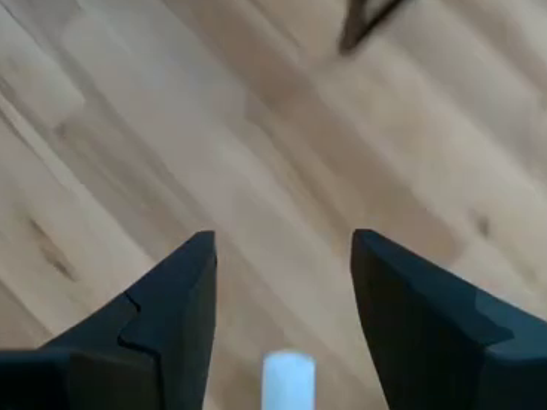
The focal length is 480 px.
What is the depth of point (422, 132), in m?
0.33
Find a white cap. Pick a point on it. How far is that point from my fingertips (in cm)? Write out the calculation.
Where the fingertips would meet: at (292, 248), depth ~ 10.9 cm
White cap: at (287, 366), depth ~ 32.3 cm
Forward = object depth - fingertip depth = 32.3 - 10.9 = 21.4 cm
Right of the fingertips ~ 1.7 cm
Down from the fingertips ~ 11.6 cm
Distance = sqrt(forward**2 + right**2 + down**2) = sqrt(21.4**2 + 1.7**2 + 11.6**2) = 24.4 cm
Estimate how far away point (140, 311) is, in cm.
6.8
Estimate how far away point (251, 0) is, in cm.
34.3
